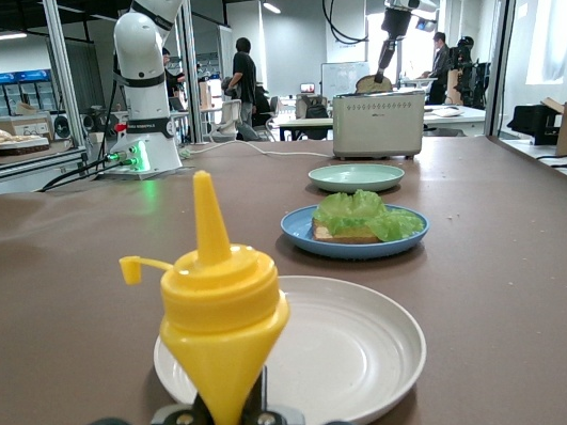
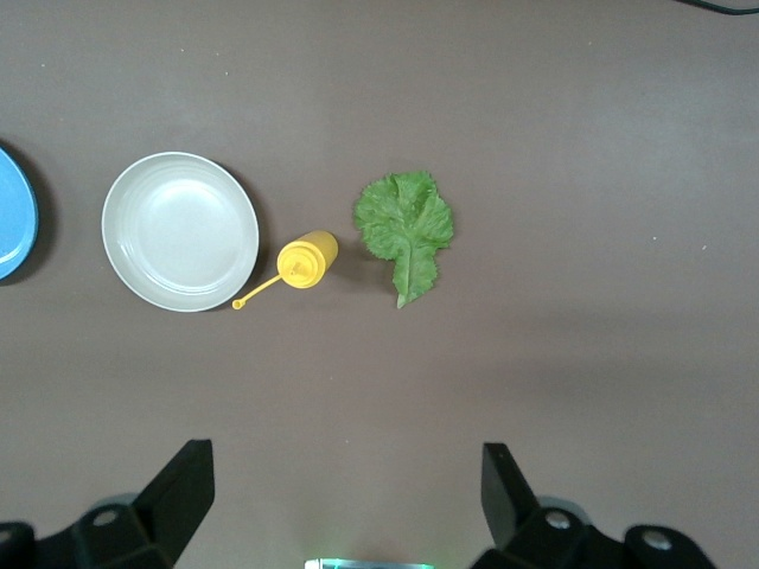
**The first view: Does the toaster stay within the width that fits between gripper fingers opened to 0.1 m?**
no

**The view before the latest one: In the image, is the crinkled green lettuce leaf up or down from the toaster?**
down

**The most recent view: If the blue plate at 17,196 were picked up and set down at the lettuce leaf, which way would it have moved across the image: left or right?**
right

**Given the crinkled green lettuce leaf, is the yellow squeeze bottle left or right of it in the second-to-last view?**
left

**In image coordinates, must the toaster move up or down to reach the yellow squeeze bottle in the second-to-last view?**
down

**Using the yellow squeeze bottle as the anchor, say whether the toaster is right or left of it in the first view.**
right

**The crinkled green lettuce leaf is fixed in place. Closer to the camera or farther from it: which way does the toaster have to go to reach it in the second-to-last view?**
closer

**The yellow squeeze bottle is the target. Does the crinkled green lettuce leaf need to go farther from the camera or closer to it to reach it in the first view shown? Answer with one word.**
closer

